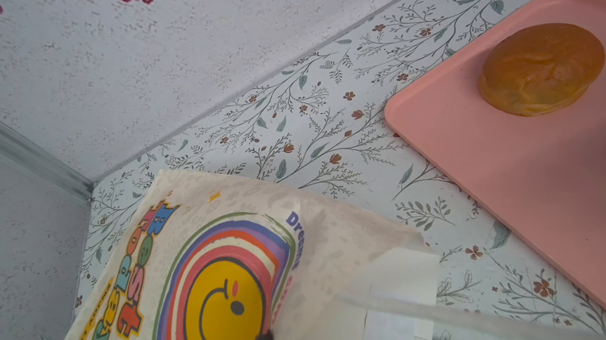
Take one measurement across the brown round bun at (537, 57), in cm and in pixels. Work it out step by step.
Real size ≈ 8.3 cm
Edges: (527, 28), (555, 109)
Size in pixels = √((555 - 527)² + (109 - 28)²) = 86 px
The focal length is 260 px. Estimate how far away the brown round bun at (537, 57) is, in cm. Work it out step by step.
Distance = focal length × real size / size in pixels = 260 × 8.3 / 86 = 25.1 cm
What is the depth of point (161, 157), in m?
0.500
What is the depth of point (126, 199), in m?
0.478
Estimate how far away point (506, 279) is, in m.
0.226
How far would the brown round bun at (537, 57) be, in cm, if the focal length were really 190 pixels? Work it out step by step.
Distance = focal length × real size / size in pixels = 190 × 8.3 / 86 = 18.3 cm
